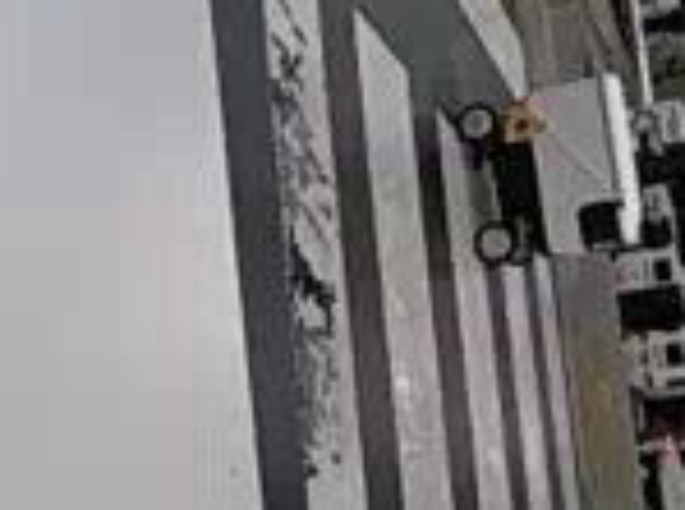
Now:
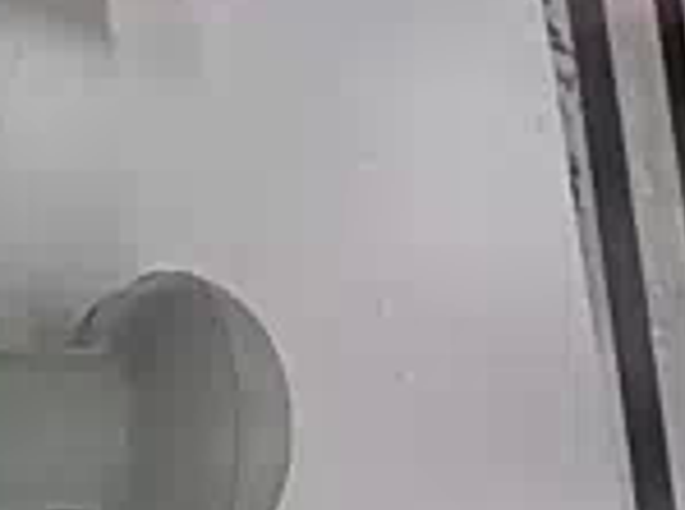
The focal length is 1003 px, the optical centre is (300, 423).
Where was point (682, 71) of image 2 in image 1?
[436, 195]
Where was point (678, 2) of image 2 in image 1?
[434, 131]
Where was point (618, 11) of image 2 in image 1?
[378, 140]
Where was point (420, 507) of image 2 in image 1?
out of view
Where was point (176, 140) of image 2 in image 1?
out of view
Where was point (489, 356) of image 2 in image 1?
out of view
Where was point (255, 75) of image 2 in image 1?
out of view
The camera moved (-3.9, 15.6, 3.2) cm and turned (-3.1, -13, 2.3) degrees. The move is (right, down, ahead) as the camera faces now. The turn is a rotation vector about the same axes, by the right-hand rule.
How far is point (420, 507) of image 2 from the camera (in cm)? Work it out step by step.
In image 1: out of view, so can't triangulate
Estimated depth ≈ 39.7 cm
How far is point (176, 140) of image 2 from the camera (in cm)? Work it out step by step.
In image 1: out of view, so can't triangulate
Estimated depth ≈ 31.5 cm
